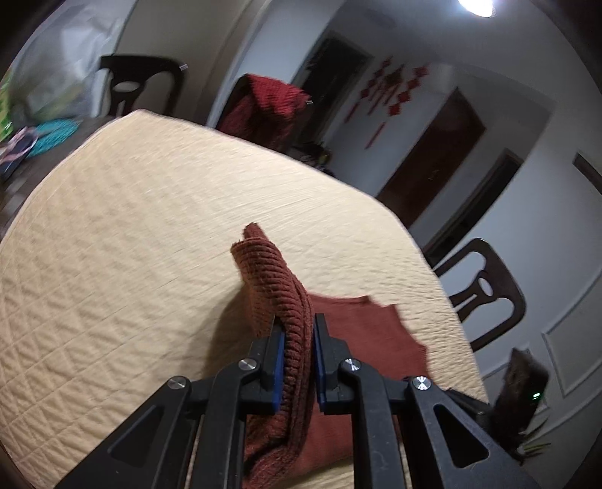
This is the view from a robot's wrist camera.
1. depth from camera for the spot at pixel (470, 222)
(in feet)
Its depth is about 8.0 ft.
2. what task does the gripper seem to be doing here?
Handling or folding a garment
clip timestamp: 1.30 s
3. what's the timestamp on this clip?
The clip timestamp is 1.30 s.
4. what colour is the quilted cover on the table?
It's a pale cream or beige.
5. Is the distance from the camera to the spot at pixel (283, 293) smaller than the distance from the camera to the spot at pixel (408, 221)?
yes
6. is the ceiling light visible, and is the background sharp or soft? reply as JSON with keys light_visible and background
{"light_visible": true, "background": "soft"}
7. The spot at pixel (413, 200) nearer to the lens than the sweater at (278, 293)?
no
